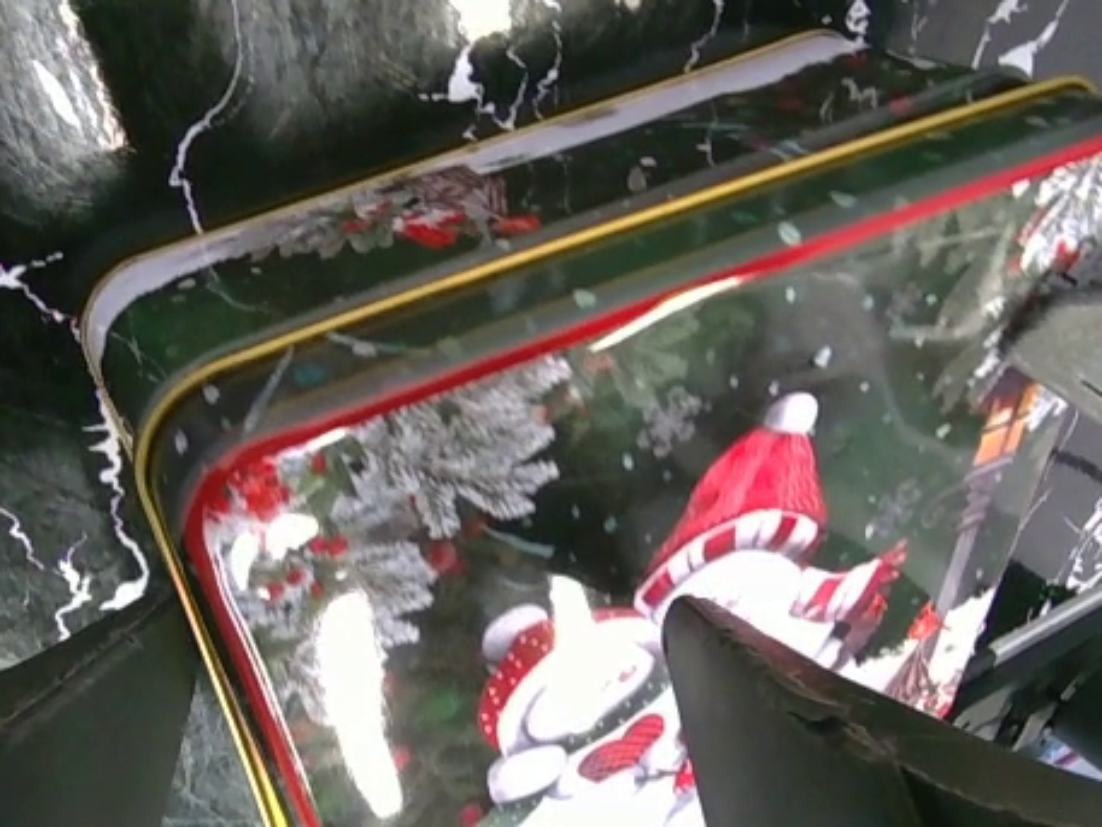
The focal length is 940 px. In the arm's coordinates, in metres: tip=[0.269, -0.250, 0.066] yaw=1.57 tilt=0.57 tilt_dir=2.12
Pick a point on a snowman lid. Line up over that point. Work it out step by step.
Snowman lid: at (519, 678)
Where the gripper would land: (432, 615)
Gap right in the picture ≈ 0.011 m
Gap up in the picture ≈ -0.010 m
Picture right, in the arm's axes = (cos(yaw), sin(yaw)) = (cos(1.57), sin(1.57)) = (0.001, 1.000)
Picture up, in the arm's axes = (-sin(yaw), cos(yaw)) = (-1.000, 0.001)
Move = gap right × picture right + gap up × picture up = 0.011 × (0.001, 1.000) + (-0.010) × (-1.000, 0.001) = (0.010, 0.011) m
Target = tip + move = (0.269, -0.250) + (0.010, 0.011) = (0.279, -0.239) m
Distance to move = √(0.010² + 0.011²) = 0.015 m
Lined up before moving (within 0.02 m)? 0.015 < 0.02, so yes
